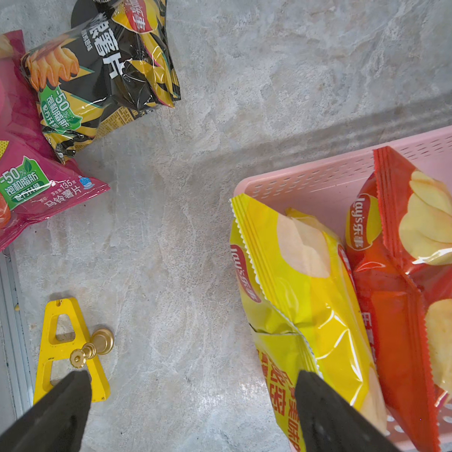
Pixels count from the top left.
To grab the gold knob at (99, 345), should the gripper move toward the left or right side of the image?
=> left
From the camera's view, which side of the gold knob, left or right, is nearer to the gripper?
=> right
